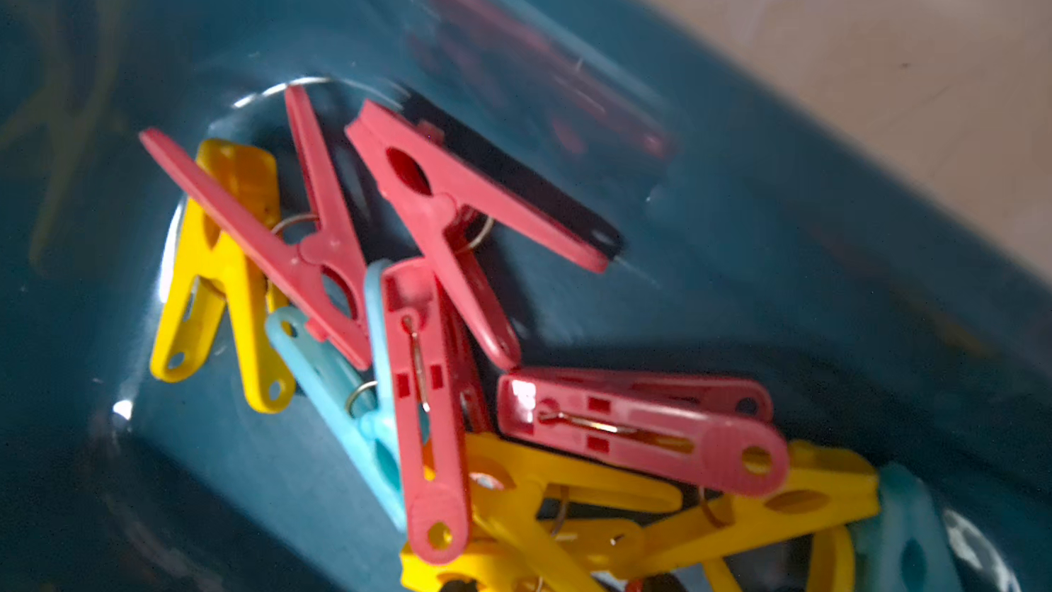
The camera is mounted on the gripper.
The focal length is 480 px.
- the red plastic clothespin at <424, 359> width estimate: 14 mm
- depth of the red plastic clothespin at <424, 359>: 97 mm
